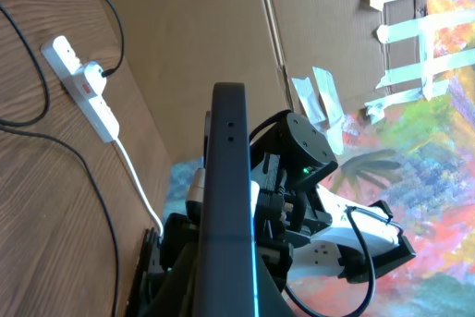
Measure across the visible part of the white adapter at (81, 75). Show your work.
Physical size ≈ 20.0 cm
Endpoints: (55, 38), (119, 128)
Size in the image = √((119 - 55)² + (128 - 38)²) = 110 px
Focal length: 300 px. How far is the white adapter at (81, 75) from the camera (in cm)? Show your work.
Depth = focal length × physical size / size in the image = 300 × 20.0 / 110 = 54.5 cm
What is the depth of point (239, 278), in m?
0.06
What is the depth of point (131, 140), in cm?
74.1
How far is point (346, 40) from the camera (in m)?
0.89
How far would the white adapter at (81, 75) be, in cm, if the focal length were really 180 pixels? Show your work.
Depth = focal length × physical size / size in the image = 180 × 20.0 / 110 = 32.7 cm
